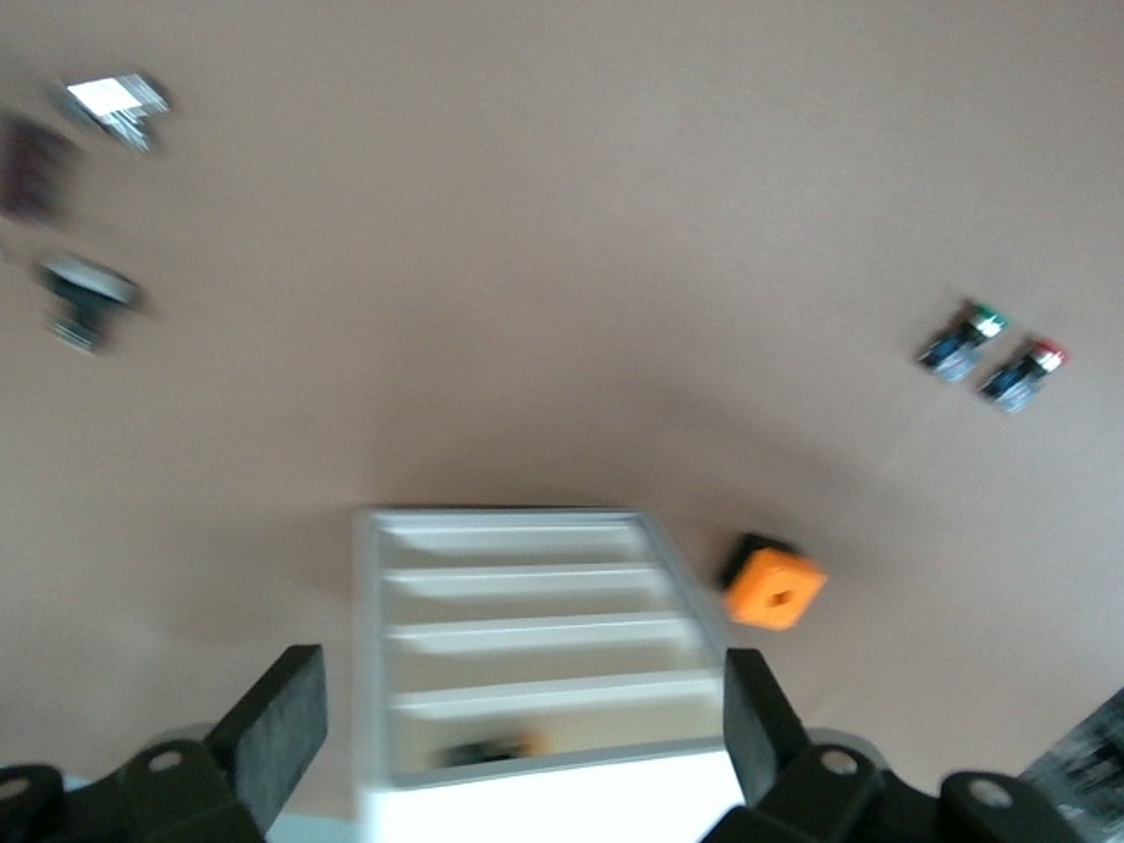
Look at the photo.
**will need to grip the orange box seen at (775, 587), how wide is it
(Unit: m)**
0.085

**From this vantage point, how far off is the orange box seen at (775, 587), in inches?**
29.3

